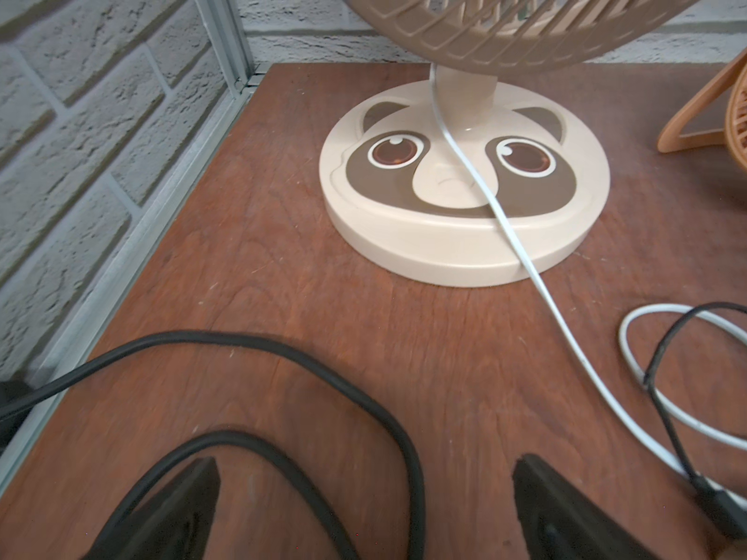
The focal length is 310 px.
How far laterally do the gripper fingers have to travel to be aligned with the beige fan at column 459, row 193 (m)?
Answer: Maybe 0.063 m right.
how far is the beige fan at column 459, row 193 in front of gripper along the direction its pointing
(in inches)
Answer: Something like 6.2 in.
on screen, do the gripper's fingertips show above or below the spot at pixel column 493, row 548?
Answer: In the image, the gripper's fingertips are above the spot at pixel column 493, row 548.
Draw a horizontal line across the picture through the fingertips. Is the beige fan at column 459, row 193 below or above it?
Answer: In the picture, the beige fan at column 459, row 193 is above the fingertips.
